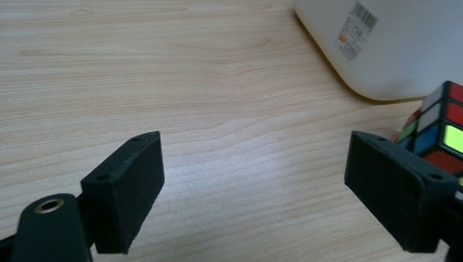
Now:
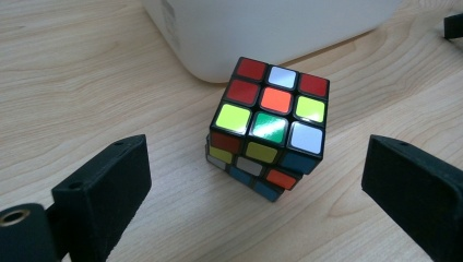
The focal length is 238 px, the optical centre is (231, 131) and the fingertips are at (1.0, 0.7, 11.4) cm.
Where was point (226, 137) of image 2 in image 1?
[451, 158]
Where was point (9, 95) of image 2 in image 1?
[180, 67]
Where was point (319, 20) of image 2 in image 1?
out of view
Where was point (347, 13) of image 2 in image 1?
out of view
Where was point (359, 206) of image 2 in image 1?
out of view
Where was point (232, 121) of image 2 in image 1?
[458, 143]
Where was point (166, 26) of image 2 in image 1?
[340, 34]
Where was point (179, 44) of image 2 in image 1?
[356, 54]
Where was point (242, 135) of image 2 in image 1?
out of view
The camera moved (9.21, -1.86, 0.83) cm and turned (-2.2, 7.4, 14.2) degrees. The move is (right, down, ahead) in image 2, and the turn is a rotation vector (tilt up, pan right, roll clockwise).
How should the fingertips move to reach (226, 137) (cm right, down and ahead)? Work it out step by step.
In image 1: (451, 158)
Lens distortion: small
With the camera's turn undone = (451, 158) rotated by (2.2, -7.4, -14.2) degrees = (399, 101)
Shift in x = 399 - 226 = 173 px
Pixels from centre = 399 - 231 = 168 px
Depth = (focal length * move right - pixels from centre * move ahead) / shift = (238 * 9.21 - 168 * 0.83) / 173 = (2191.98 - 139.44) / 173 = 2052.54 / 173 = 11.9 cm
Right of the camera = (x - centre x) * depth / focal length = (226 - 231) * 11.9 / 238 = -0.2 cm
Down from the camera = (y - centre y) * depth / focal length = (137 - 131) * 11.9 / 238 = 0.3 cm
Offset = (right, down, depth) - fingertips = (-0.2, 0.3, 11.9) - (1.0, 0.7, 11.4) = (-1.2, -0.4, 0.5) cm
Between the fingers? maybe
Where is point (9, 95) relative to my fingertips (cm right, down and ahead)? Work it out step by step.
In image 1: (180, 67)
Lens distortion: small
With the camera's turn undone = (180, 67) rotated by (2.2, -7.4, -14.2) degrees = (130, 74)
Shift in x = 130 - 9 = 121 px
Pixels from centre = 130 - 231 = -101 px
Depth = (focal length * move right - pixels from centre * move ahead) / shift = (238 * 9.21 - (-101) * 0.83) / 121 = (2191.98 - (-83.83)) / 121 = 2275.81 / 121 = 18.8 cm
Right of the camera ≈ -17.8 cm
Down from the camera ≈ -2.9 cm
Offset = (right, down, depth) - fingertips = (-17.8, -2.9, 18.8) - (1.0, 0.7, 11.4) = (-18.8, -3.6, 7.4) cm
Between the fingers? no
